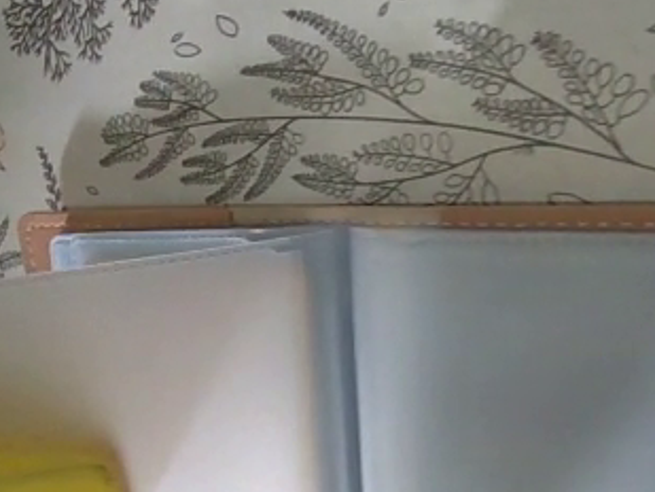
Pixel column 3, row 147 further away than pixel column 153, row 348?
Yes.
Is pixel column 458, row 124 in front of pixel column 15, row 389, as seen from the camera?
No.
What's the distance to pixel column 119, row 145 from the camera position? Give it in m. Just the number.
0.175
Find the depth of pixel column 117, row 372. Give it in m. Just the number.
0.118
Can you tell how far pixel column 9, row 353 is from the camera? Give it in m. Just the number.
0.114
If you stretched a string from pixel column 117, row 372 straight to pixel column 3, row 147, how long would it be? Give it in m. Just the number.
0.098
